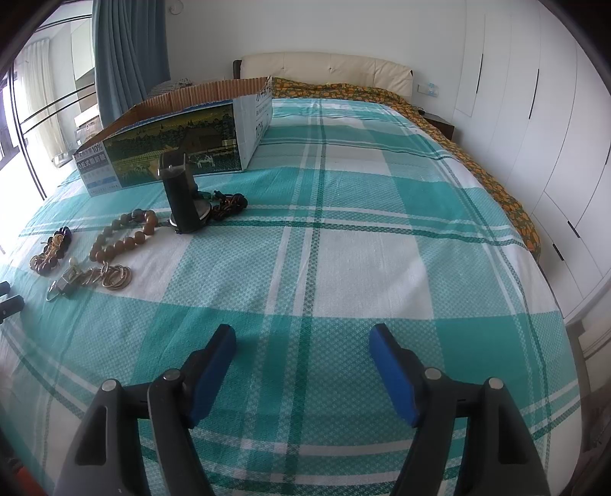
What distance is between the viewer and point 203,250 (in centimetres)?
16.2

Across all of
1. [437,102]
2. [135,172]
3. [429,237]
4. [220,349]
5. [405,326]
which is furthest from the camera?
[437,102]

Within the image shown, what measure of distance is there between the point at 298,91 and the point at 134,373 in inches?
83.17

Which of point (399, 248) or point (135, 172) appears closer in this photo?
point (399, 248)

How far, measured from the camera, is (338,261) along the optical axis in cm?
15.3

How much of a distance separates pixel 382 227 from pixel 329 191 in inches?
2.47

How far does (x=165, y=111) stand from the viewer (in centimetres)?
32.0

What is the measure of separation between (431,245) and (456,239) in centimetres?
3.2

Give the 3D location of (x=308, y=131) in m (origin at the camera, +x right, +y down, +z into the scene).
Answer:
(0.012, -0.208, 0.327)

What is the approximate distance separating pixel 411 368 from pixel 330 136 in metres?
0.330

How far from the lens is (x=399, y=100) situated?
1.616m

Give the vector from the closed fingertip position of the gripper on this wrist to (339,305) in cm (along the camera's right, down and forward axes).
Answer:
(2.1, -1.3, 0.2)

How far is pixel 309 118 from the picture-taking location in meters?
0.386

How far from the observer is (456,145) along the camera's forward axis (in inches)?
44.46

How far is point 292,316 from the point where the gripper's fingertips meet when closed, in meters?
0.010

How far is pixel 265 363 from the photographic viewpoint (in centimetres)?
11.0

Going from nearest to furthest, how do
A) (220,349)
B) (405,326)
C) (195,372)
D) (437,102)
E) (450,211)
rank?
(195,372)
(220,349)
(405,326)
(450,211)
(437,102)

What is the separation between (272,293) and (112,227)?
187 millimetres

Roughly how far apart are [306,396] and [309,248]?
9.7 centimetres

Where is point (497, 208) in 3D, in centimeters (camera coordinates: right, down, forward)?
(22.9, -6.6, 19.8)

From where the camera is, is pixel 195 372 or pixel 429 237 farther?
pixel 429 237

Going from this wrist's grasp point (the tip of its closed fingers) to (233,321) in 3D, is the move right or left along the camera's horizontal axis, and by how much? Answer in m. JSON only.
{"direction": "left", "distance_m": 0.039}

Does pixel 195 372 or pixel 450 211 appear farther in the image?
pixel 450 211

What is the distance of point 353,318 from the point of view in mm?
126

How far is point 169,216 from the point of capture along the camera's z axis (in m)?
0.191

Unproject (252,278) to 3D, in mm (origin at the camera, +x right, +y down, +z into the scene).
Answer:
(-31, 9, 145)

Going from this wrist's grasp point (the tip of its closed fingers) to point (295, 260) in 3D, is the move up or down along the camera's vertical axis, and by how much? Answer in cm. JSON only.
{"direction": "up", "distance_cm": 3.9}
